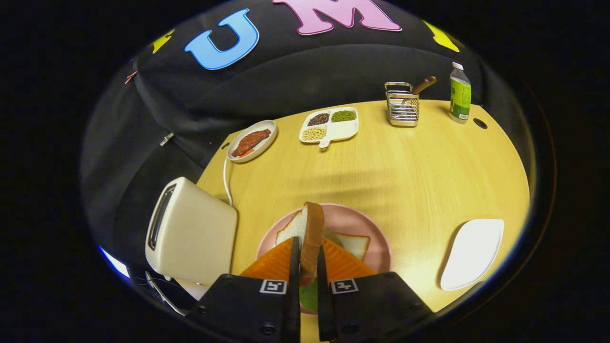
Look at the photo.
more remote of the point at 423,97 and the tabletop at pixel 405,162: The point at 423,97
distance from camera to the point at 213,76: 418 mm
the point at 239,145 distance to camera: 497 mm
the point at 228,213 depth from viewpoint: 280 mm
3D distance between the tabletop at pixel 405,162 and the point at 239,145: 496 mm
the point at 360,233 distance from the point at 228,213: 250 mm
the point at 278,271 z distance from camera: 82 mm
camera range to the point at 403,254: 159 mm
